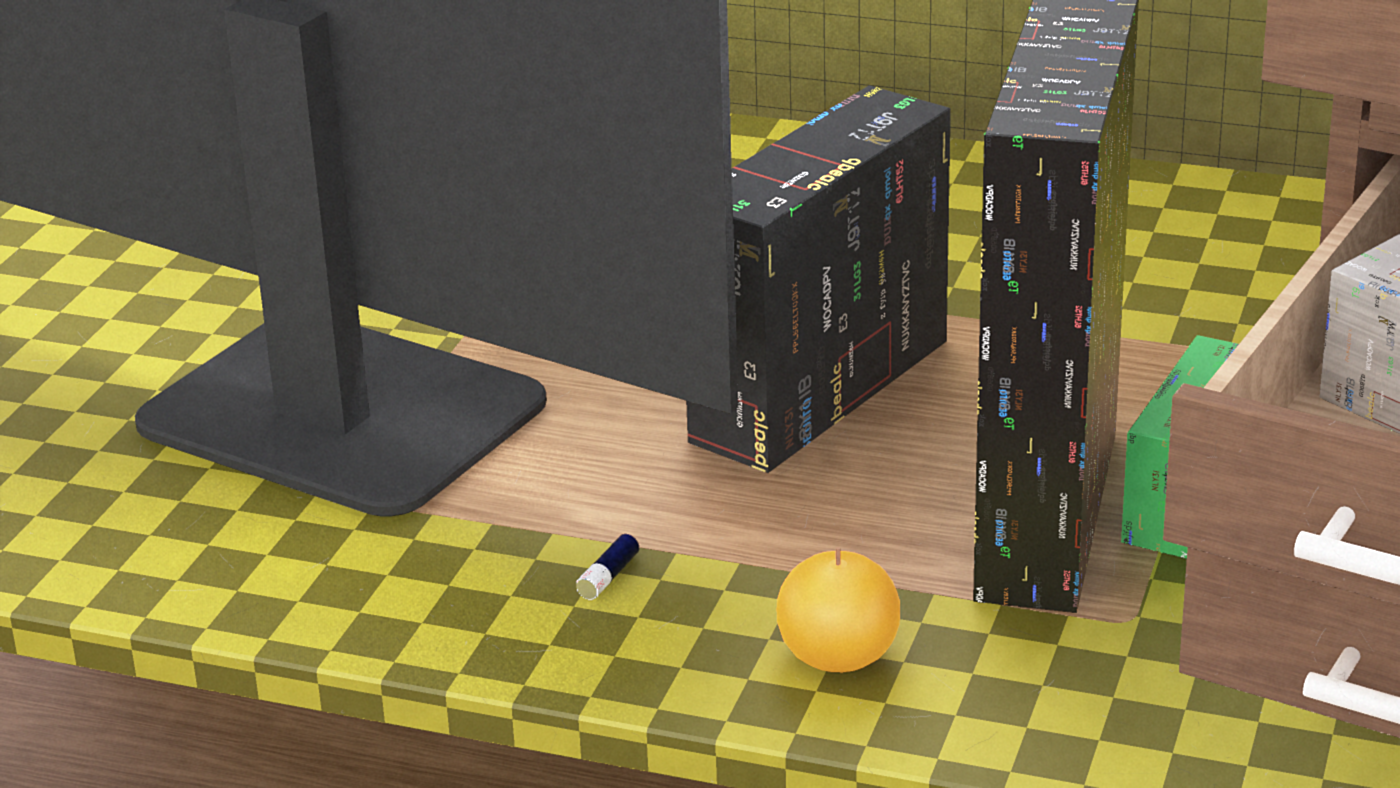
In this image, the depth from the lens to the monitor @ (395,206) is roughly 1.62 m.
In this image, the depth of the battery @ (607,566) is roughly 1.55 m.
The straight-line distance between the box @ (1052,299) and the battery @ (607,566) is 0.30 m.
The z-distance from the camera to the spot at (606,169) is 1.52 m.
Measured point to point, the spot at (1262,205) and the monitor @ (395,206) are 0.66 m apart.
